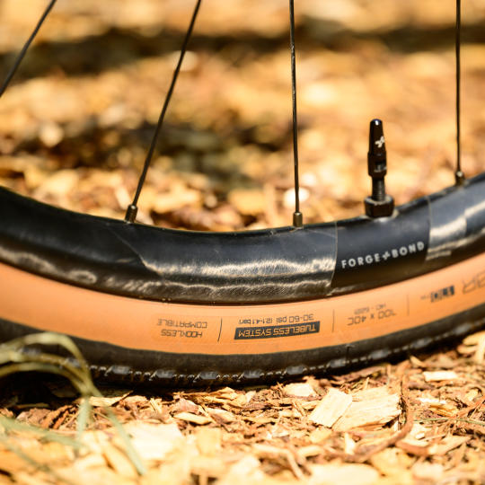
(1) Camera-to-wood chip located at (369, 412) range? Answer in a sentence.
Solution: In camera coordinates, the wood chip located at (369, 412) has a depth of 39.3cm.
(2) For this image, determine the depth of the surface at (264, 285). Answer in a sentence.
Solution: The camera's distance to the surface at (264, 285) comes out to 38.7cm.
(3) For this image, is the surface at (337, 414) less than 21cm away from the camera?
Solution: no
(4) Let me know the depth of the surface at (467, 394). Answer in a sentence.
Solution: The surface at (467, 394) has a depth from the camera of 40.9cm.
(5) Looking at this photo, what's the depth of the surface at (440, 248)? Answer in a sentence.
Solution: From the lens, the surface at (440, 248) is about 40.8cm away.
